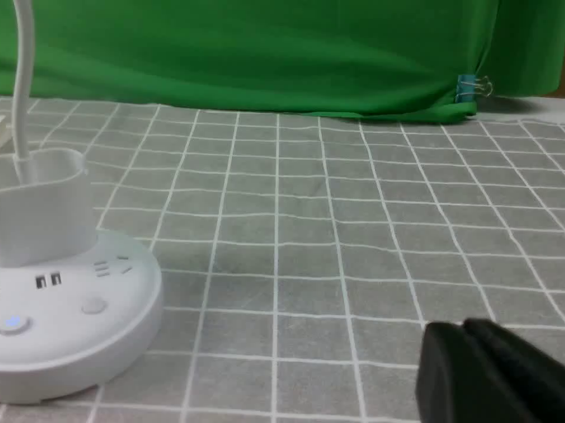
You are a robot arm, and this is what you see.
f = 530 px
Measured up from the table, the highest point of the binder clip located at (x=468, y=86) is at 47 millimeters.
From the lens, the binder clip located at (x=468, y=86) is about 612 millimeters away.
